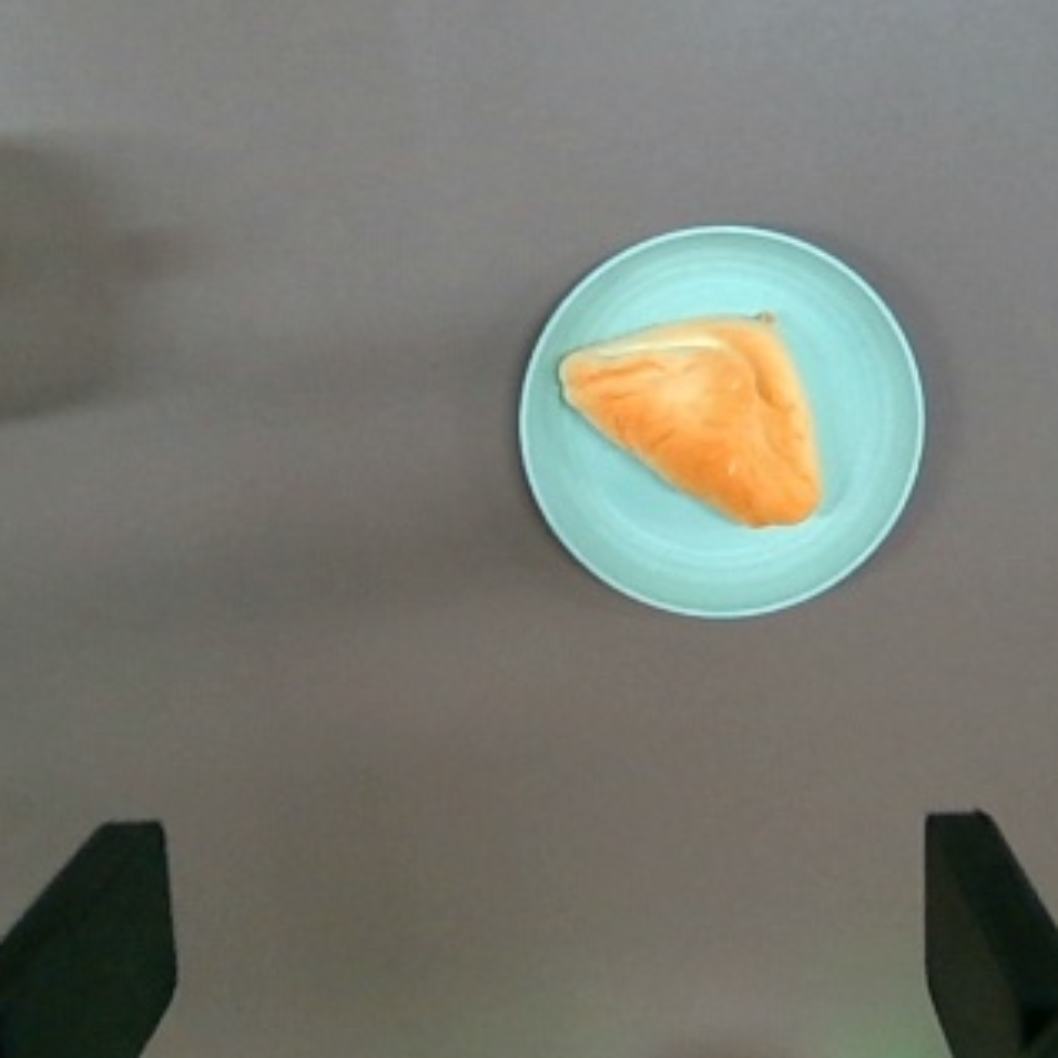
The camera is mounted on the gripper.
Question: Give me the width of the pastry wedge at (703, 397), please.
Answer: Approx. 9.1cm.

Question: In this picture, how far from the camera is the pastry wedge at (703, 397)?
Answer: Approx. 61.2cm.

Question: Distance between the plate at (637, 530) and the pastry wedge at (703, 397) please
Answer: Approx. 9.0cm.

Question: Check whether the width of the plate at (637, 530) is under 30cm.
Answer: Yes.

